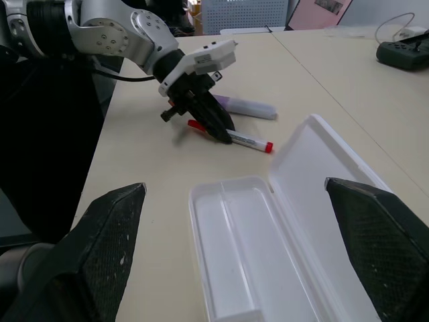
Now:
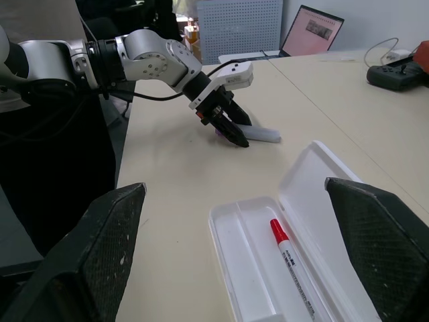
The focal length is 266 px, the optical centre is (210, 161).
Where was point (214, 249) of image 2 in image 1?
[192, 232]
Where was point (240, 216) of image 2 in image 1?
[224, 197]
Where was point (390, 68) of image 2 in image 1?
[403, 45]
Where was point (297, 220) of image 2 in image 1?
[286, 204]
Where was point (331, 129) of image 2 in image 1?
[333, 107]
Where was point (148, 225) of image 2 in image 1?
hidden
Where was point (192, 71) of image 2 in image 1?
moved
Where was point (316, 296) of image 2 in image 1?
[302, 290]
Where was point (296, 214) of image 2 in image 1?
[286, 197]
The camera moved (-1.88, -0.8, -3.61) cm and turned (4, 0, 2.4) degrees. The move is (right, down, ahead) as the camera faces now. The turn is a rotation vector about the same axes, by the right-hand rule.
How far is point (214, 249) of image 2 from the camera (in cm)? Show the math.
In image 1: (192, 232)
Lens distortion: small
With the camera's turn undone = (192, 232) rotated by (-4, 0, -2.4) degrees = (195, 253)
Shift in x = 195 − 214 = -19 px
Pixels from centre = 195 − 210 = -15 px
Depth = (focal length × move right − pixels from centre × move ahead) ÷ shift = (266 × (-1.88) − (-15) × (-3.61)) ÷ (-19) = (-500.08 − 54.15) ÷ (-19) = -554.23 ÷ (-19) = 29.2 cm
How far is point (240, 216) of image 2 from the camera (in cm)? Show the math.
In image 1: (224, 197)
Lens distortion: small
With the camera's turn undone = (224, 197) rotated by (-4, 0, -2.4) degrees = (226, 215)
Shift in x = 226 − 240 = -14 px
Pixels from centre = 226 − 210 = 16 px
Depth = (focal length × move right − pixels from centre × move ahead) ÷ shift = (266 × (-1.88) − 16 × (-3.61)) ÷ (-14) = (-500.08 − (-57.76)) ÷ (-14) = -442.32 ÷ (-14) = 31.6 cm
